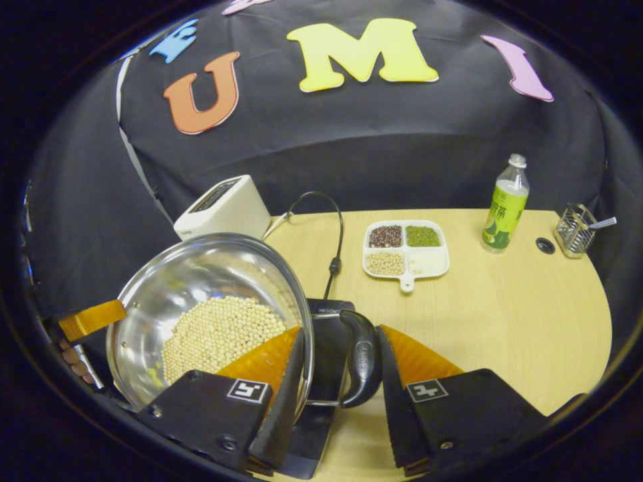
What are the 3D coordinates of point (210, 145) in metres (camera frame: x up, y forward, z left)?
(0.346, 0.561, 0.360)

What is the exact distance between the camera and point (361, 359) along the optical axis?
0.102m

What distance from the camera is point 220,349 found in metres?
0.183

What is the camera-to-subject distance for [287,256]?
1.551 feet

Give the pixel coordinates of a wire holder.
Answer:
(577, 230)

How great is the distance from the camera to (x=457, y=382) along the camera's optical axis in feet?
0.180

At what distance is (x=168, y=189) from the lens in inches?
26.86

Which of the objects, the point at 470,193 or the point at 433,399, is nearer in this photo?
the point at 433,399

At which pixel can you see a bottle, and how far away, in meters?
(505, 203), 0.259 meters

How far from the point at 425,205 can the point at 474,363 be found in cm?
52.9

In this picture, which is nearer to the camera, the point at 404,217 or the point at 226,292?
the point at 226,292

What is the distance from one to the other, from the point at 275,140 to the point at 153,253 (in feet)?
2.422

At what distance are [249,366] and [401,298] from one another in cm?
29.4

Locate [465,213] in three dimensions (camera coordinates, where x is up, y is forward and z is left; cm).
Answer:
(7.9, 44.0, -35.0)

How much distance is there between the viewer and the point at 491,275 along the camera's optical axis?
0.295 meters

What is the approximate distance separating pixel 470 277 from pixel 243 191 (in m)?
0.511

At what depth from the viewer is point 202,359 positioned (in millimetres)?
174

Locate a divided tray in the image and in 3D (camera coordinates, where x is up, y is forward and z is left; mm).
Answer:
(406, 248), at (-15, 385, -160)

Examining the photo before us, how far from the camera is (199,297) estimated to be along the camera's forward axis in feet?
0.797

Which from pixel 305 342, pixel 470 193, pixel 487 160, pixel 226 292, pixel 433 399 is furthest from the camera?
pixel 470 193
